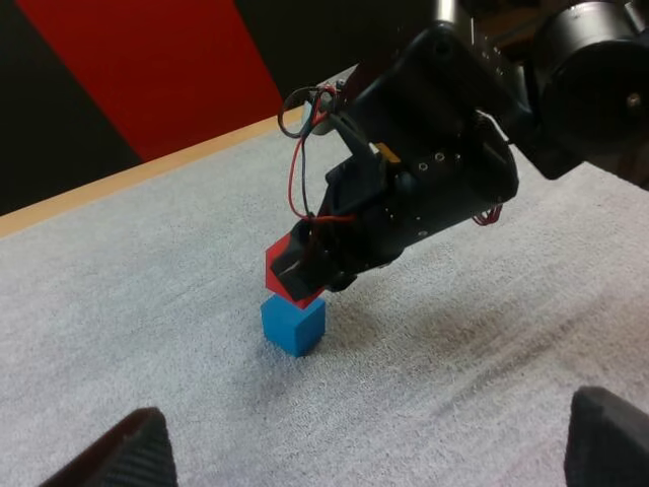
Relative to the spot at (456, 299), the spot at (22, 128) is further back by 36.2 centimetres.
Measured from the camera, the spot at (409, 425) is 47.3 centimetres away.
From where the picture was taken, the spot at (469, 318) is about 55.9 centimetres away.
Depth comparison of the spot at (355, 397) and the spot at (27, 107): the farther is the spot at (27, 107).
